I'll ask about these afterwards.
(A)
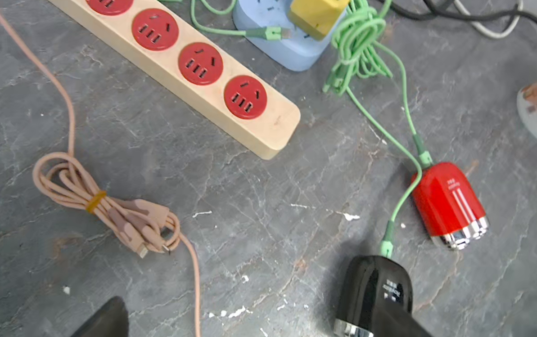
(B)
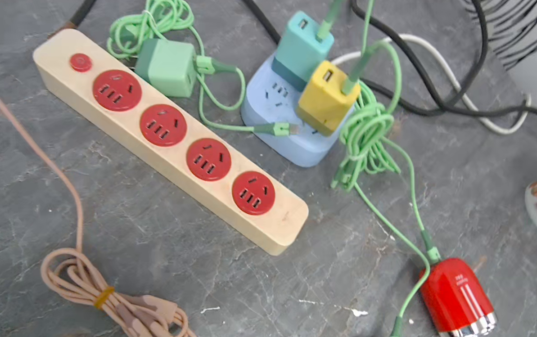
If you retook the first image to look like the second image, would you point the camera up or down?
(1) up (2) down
(1) up
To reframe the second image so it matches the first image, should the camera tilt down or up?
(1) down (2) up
(1) down
